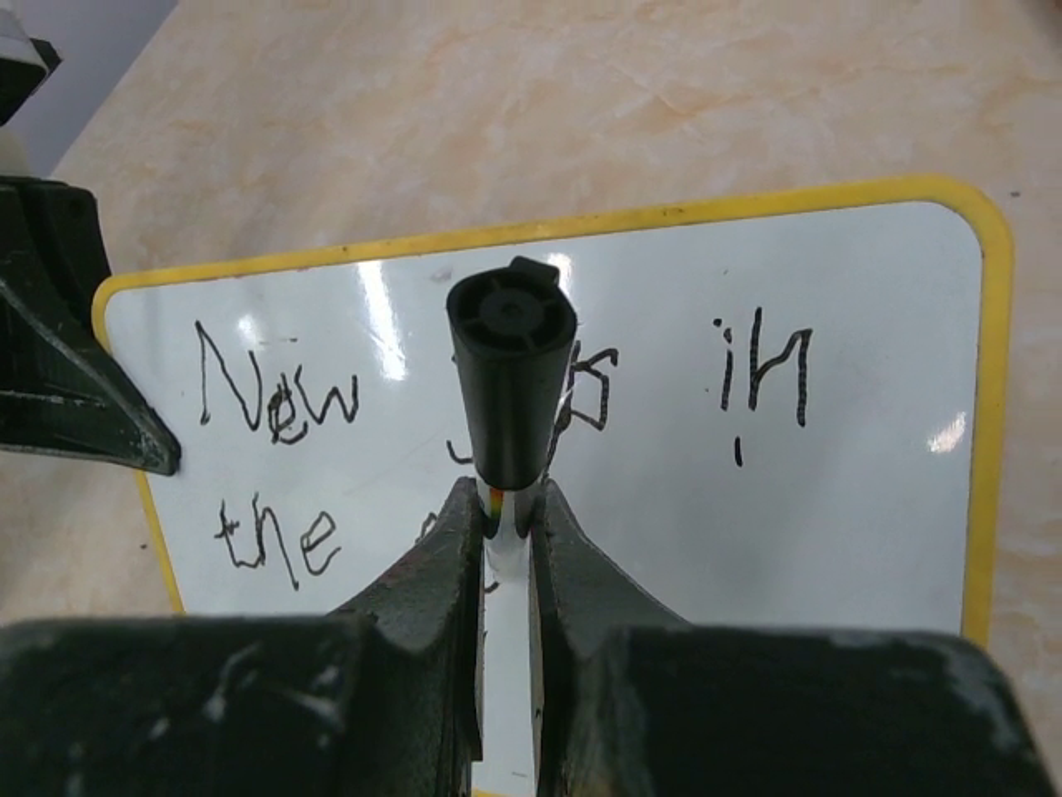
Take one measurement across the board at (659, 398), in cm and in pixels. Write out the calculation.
Real size ≈ 28.8 cm
Edge pixels: (135, 380), (1003, 411)
Size in pixels = √((1003 − 135)² + (411 − 380)²) = 869 px
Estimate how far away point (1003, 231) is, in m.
0.143
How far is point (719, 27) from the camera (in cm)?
38.5
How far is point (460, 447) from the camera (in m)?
0.211
